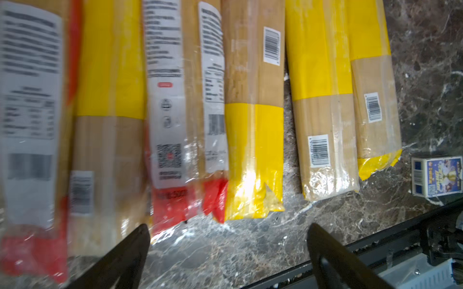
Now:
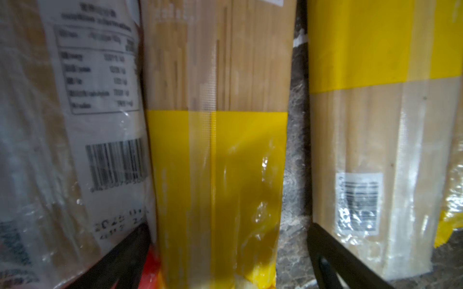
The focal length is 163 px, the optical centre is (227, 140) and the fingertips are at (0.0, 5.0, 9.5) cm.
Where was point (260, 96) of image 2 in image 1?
[272, 100]
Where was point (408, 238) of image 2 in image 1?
[344, 168]
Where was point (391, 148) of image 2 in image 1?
[329, 123]
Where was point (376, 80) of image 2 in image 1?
[319, 94]
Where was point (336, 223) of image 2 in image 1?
[311, 162]
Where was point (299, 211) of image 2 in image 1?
[292, 164]
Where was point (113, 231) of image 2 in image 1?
[213, 158]
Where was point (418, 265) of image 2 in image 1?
[352, 183]
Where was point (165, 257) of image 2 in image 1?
[234, 171]
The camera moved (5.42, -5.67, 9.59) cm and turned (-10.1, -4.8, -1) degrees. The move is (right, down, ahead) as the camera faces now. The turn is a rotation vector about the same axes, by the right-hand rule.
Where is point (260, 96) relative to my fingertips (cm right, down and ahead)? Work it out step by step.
Match in image 1: (272, 100)
Lens distortion: small
Corrected for the turn = (272, 100) rotated by (10.1, 4.8, 1) degrees = (292, 67)
Parallax in x = 292 - 260 = 32 px
Pixels from centre = 292 - 227 = 65 px
Depth = (focal length * move right - pixels from centre * move ahead) / parallax = (163 * 5.42 - 65 * 9.59) / 32 = (883.46 - 623.35) / 32 = 260.11 / 32 = 8.1 cm
Right of the camera ≈ 1.7 cm
Down from the camera ≈ -2.0 cm
Offset = (right, down, depth) - fingertips = (1.7, -2.0, 8.1) - (0.0, 5.0, 9.5) = (1.7, -7.0, -1.4) cm
Between the fingers? no
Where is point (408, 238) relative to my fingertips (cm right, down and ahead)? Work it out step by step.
Match in image 1: (344, 168)
Lens distortion: small
Corrected for the turn = (344, 168) rotated by (10.1, 4.8, 1) degrees = (364, 142)
Parallax in y = 142 - 238 = -96 px
Pixels from centre = 142 - 140 = 2 px
Depth = (focal length * move down - pixels from centre * move ahead) / parallax = (163 * (-5.67) - 2 * 9.59) / (-96) = (-924.21 - 19.18) / (-96) = -943.39 / (-96) = 9.8 cm
Right of the camera ≈ 11.0 cm
Down from the camera ≈ 5.6 cm
Offset = (right, down, depth) - fingertips = (11.0, 5.6, 9.8) - (0.0, 5.0, 9.5) = (11.0, 0.6, 0.3) cm
Between the fingers? no
